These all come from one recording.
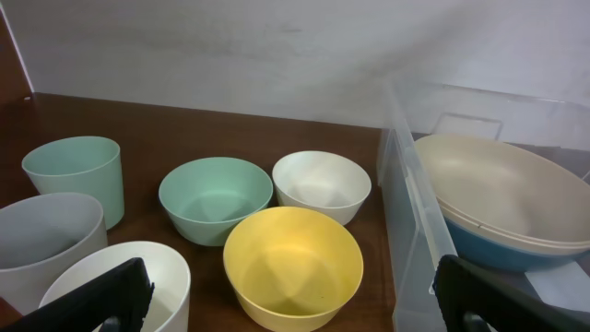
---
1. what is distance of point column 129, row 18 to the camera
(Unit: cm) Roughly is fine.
54 centimeters
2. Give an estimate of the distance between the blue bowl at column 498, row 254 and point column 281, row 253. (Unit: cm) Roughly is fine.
21 centimeters
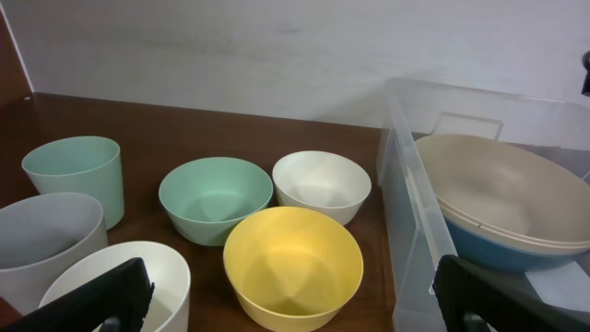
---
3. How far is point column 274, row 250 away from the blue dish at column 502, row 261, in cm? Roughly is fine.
22 centimeters
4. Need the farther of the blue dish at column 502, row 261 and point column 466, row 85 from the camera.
Point column 466, row 85
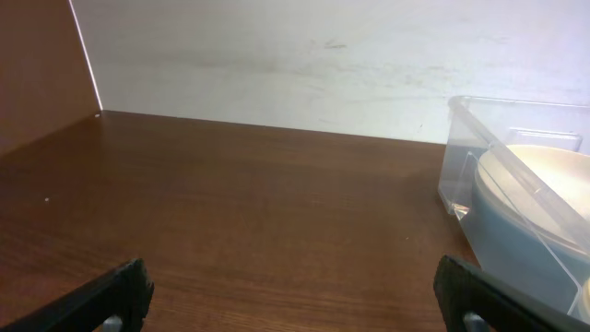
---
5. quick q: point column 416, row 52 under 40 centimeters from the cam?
No
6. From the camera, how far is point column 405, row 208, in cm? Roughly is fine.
41 centimeters
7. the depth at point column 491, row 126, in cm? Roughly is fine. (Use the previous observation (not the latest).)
45 centimeters
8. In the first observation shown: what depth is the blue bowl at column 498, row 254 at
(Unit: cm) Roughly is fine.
28 centimeters
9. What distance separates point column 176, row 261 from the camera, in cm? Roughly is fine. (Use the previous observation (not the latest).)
20 centimeters
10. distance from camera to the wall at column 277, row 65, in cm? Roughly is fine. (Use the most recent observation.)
58 centimeters
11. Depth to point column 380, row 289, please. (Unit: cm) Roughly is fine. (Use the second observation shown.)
29 centimeters
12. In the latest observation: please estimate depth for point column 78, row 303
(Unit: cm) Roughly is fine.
7 centimeters
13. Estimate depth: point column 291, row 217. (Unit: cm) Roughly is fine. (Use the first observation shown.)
30 centimeters
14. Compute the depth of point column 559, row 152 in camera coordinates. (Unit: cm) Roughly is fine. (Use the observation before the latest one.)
44 centimeters
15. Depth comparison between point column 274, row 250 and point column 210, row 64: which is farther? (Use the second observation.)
Point column 210, row 64
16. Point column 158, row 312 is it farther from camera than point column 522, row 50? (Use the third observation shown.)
No
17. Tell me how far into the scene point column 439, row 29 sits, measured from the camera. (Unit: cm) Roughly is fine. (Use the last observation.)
51 centimeters
